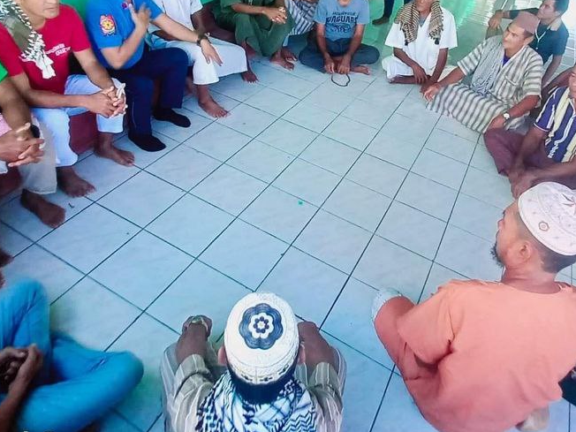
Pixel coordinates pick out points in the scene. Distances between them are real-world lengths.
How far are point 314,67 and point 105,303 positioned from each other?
9.05 feet

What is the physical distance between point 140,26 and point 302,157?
1.27 meters

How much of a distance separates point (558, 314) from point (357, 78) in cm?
312

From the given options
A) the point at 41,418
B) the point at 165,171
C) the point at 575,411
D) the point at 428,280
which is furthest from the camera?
the point at 165,171

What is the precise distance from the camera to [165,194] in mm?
2643

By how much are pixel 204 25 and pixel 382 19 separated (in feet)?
8.13

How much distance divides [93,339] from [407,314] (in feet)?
4.13

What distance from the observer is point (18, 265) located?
87.4 inches

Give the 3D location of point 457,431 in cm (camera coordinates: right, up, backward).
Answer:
(58, -71, -168)

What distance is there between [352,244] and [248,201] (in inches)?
24.9

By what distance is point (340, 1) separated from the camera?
3621 mm

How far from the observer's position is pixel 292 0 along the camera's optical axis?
3862 mm

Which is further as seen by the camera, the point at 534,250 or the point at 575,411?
the point at 575,411

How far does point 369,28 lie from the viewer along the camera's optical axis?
4.94 meters

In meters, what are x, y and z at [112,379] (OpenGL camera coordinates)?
(-0.56, -0.51, -1.64)

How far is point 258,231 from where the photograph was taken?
249 cm

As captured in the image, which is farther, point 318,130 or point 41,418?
point 318,130

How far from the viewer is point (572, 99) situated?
2.54 m

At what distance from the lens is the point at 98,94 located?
7.70ft

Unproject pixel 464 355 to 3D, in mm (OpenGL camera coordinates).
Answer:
(508, -382, -1376)

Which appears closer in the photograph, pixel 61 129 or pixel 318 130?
pixel 61 129

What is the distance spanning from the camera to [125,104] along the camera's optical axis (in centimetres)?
254

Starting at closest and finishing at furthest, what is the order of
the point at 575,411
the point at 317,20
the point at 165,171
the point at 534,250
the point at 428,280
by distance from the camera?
the point at 534,250 → the point at 575,411 → the point at 428,280 → the point at 165,171 → the point at 317,20
